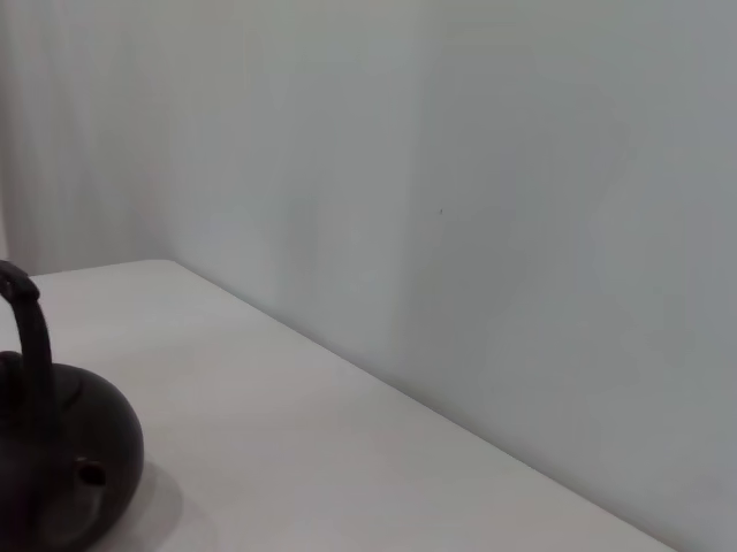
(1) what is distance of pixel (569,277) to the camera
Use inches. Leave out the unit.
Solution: 16.7
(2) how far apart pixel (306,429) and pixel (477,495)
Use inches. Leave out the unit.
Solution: 5.3
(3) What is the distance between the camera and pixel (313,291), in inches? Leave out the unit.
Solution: 25.2
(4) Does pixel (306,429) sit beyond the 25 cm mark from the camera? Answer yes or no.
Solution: yes
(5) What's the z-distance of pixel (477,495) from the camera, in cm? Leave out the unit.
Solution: 43.9
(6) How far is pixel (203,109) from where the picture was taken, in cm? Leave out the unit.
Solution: 72.7
